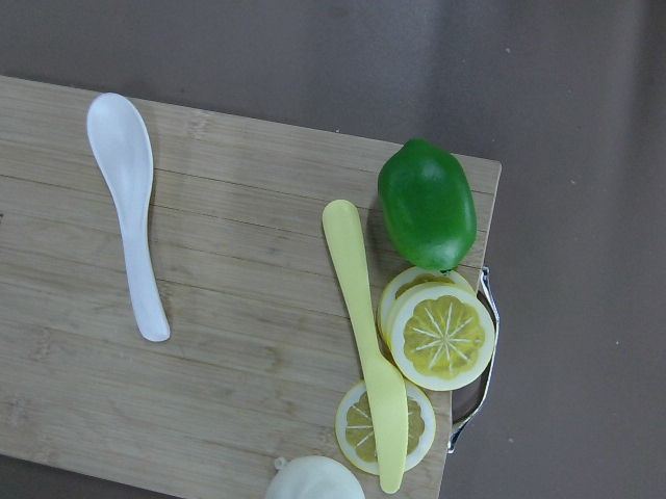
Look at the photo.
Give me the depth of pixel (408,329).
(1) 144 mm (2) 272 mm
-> (2) 272 mm
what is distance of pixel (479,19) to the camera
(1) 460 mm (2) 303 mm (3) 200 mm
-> (2) 303 mm
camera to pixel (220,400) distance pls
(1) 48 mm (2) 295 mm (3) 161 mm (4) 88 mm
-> (2) 295 mm
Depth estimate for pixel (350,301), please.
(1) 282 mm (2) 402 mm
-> (1) 282 mm
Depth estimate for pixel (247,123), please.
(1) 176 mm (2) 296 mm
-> (2) 296 mm
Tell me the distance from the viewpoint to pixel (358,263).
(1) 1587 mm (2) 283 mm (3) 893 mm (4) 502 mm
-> (2) 283 mm
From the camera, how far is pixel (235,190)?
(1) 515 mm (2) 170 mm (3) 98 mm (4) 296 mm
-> (4) 296 mm
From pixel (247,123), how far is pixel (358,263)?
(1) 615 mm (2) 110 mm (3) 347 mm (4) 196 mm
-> (2) 110 mm
